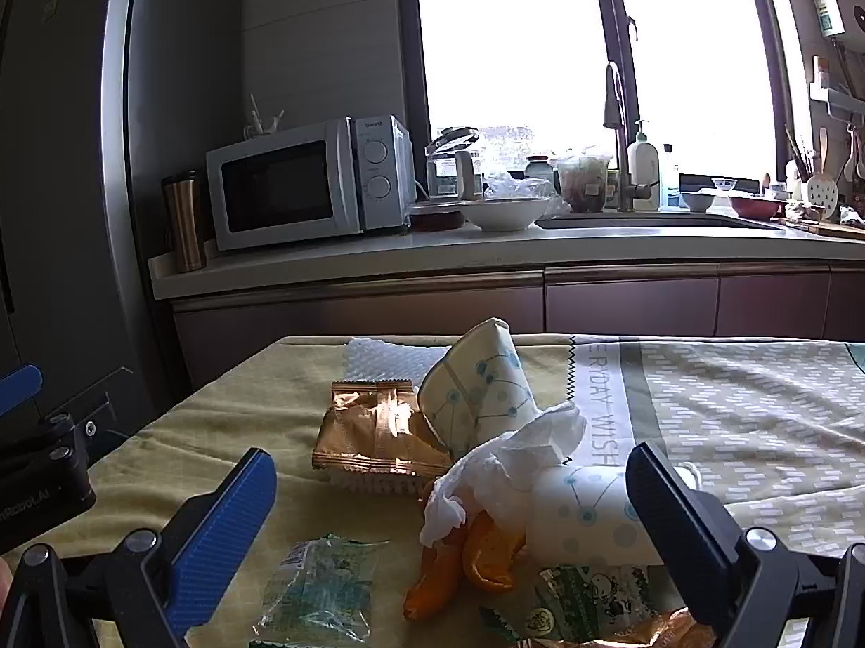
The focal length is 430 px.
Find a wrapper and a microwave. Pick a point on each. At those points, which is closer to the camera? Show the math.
Wrapper: pixel (376, 442), depth: about 26.2 cm
Microwave: pixel (341, 176), depth: about 79.5 cm
Comparison: 26.2 < 79.5
Closer to the camera: wrapper
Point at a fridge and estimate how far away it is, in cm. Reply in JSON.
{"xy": [154, 65], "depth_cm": 64.7}
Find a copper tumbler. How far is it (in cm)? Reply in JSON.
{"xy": [182, 189], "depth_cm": 70.3}
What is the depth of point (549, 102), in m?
1.20
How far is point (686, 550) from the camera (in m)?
0.07
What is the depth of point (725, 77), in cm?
112.1
